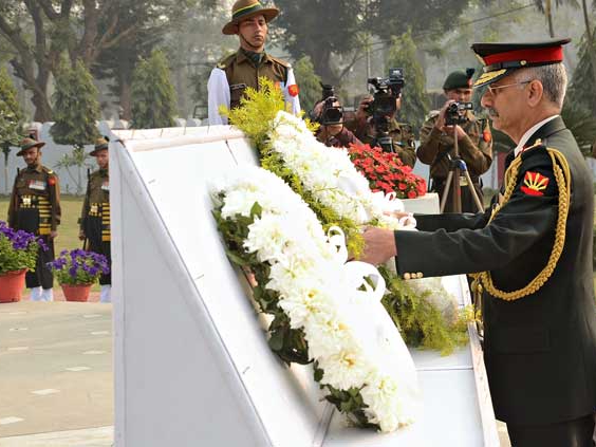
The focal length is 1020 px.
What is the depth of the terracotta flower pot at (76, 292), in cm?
1162.9
